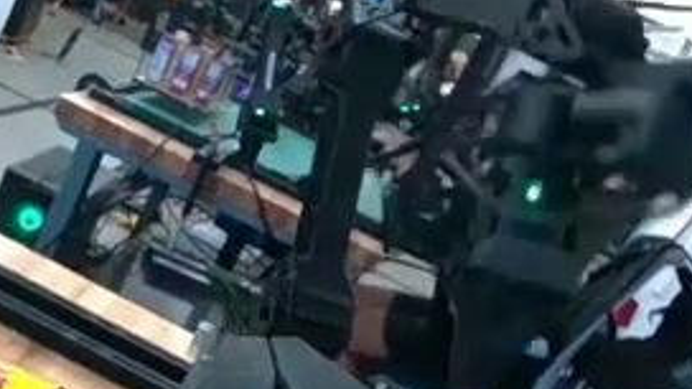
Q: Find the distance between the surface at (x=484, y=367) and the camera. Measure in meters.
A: 0.54 metres
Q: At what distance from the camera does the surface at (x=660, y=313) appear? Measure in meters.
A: 2.18 metres
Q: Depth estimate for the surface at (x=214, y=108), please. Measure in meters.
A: 2.24 metres
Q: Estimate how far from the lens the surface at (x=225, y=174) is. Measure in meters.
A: 1.81 metres
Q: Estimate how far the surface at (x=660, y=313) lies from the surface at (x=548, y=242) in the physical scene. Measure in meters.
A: 1.81 metres
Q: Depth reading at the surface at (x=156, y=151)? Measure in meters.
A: 1.80 metres
